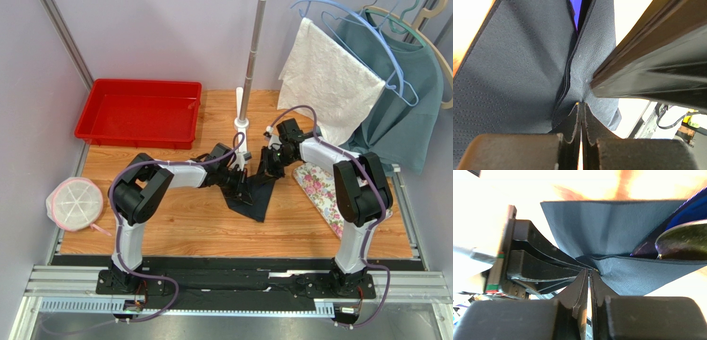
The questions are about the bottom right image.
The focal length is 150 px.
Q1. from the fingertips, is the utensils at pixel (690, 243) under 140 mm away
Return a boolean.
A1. True

